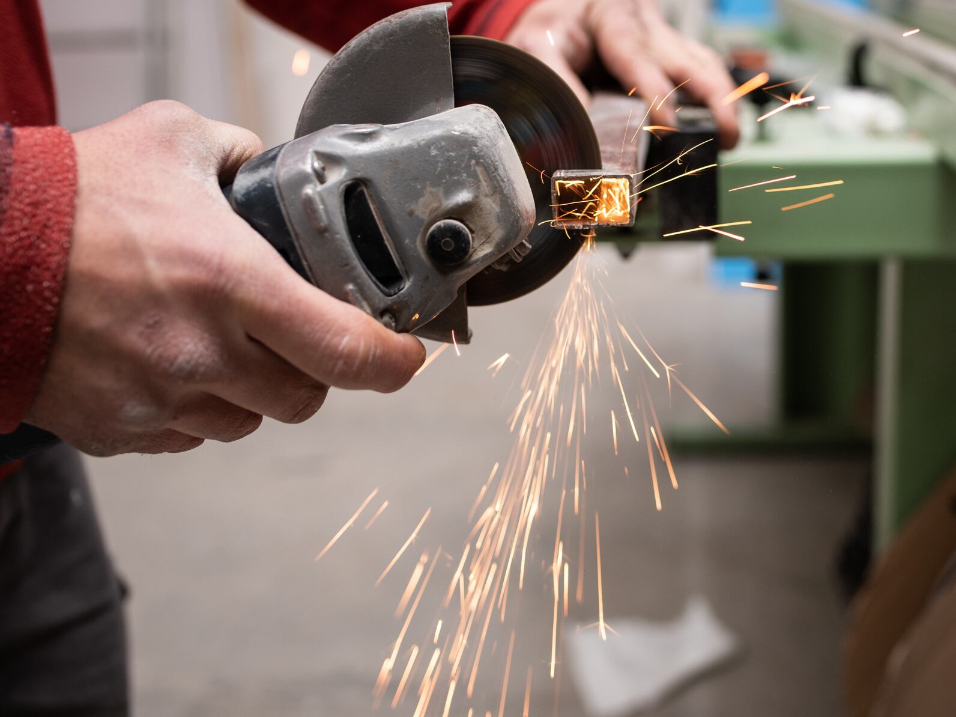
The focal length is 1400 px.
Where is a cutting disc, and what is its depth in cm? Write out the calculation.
Location: (537, 145)
Endpoints: (511, 45), (542, 284)
Size in pixels = √((542 − 511)² + (284 − 45)²) = 241 px
Physical size ≈ 11.2 cm
Distance = focal length × physical size / size in pixels = 1400 × 11.2 / 241 = 65.1 cm
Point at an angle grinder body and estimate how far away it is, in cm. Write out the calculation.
Location: (421, 174)
Endpoints: (271, 242), (579, 102)
Size in pixels = √((579 − 271)² + (242 − 102)²) = 338 px
Physical size ≈ 14.3 cm
Distance = focal length × physical size / size in pixels = 1400 × 14.3 / 338 = 59.2 cm
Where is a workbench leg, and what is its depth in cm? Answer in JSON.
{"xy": [935, 374], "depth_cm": 118.4}
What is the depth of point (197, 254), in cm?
54.4
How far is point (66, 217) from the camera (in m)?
0.533
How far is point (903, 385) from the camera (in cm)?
117.7
